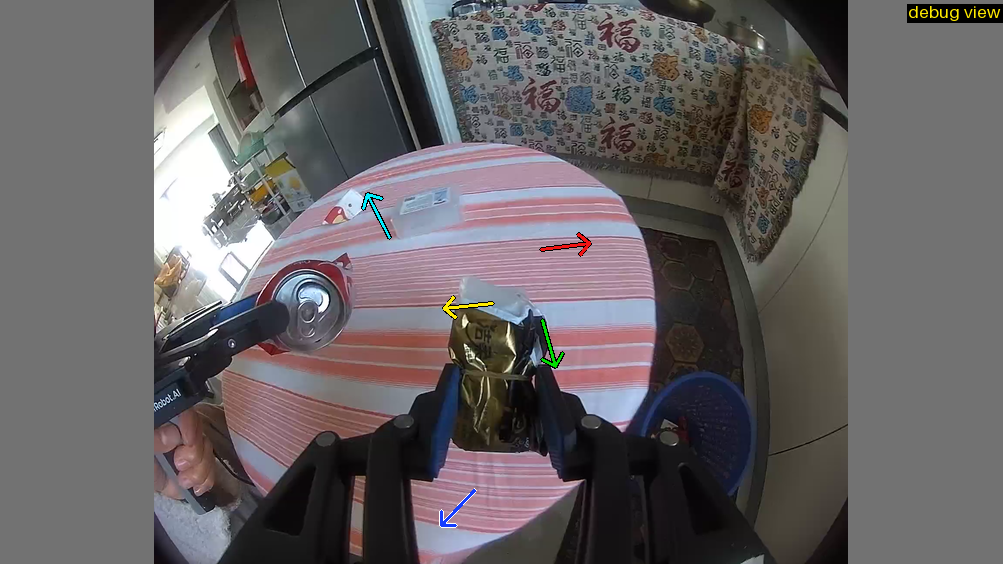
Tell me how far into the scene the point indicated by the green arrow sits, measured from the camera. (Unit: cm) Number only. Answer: 20.0
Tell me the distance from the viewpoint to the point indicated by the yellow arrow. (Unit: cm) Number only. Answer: 24.8
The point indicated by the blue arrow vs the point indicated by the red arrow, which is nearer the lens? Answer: point indicated by the blue arrow
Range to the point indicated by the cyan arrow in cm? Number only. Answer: 42.5
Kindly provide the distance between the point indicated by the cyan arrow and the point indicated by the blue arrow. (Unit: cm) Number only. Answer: 50.0
